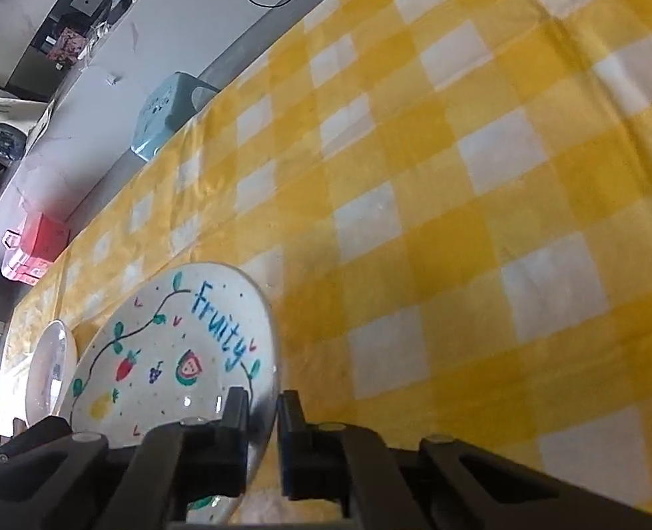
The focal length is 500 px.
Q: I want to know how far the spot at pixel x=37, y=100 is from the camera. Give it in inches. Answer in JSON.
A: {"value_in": 62.3}
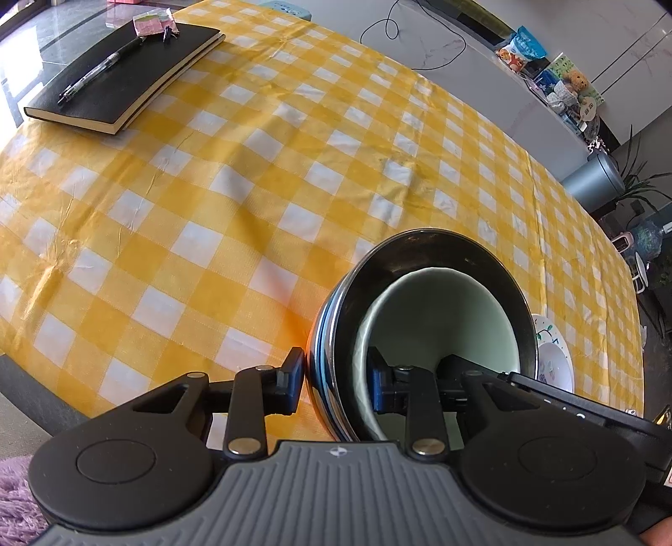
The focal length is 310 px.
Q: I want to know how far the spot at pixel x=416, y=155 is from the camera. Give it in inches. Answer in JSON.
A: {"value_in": 12.9}
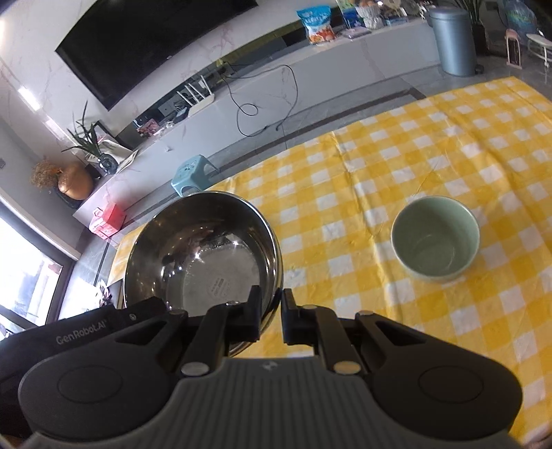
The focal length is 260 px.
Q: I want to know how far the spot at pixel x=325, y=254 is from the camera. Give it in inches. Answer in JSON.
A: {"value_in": 13.1}
